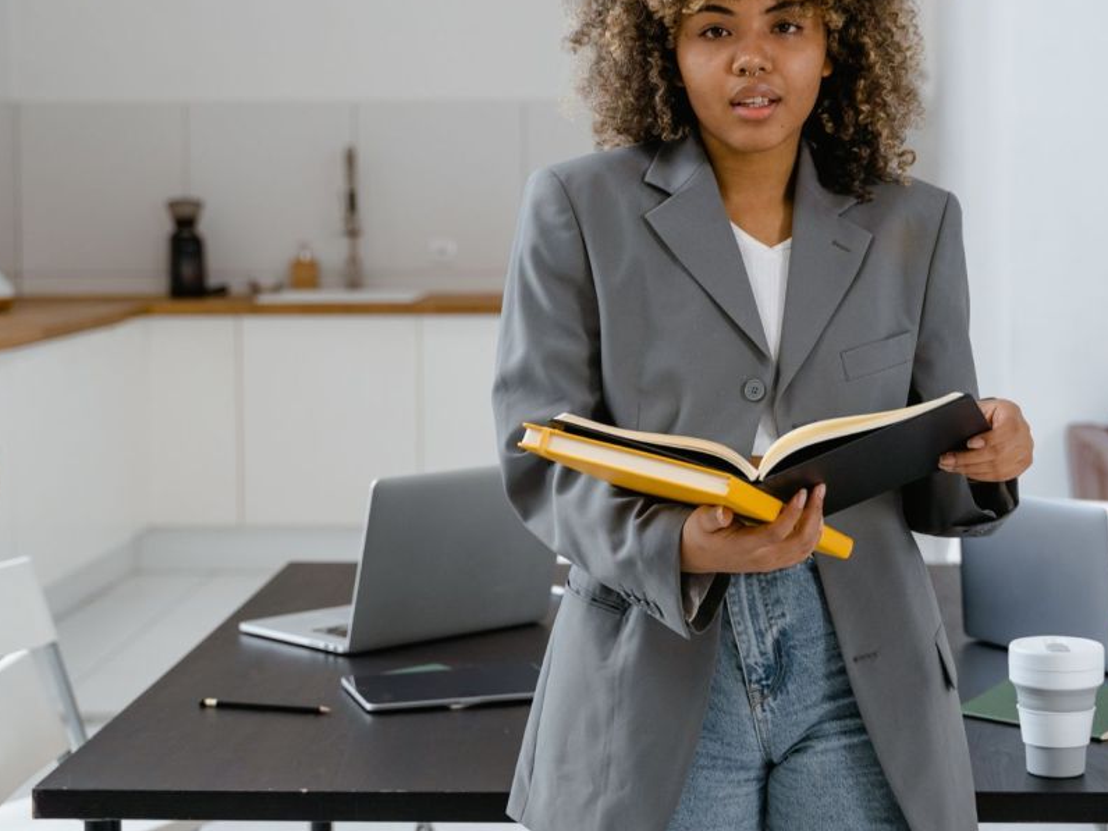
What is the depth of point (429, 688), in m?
2.006
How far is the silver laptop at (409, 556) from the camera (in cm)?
223.2
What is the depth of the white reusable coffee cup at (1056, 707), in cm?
169.8
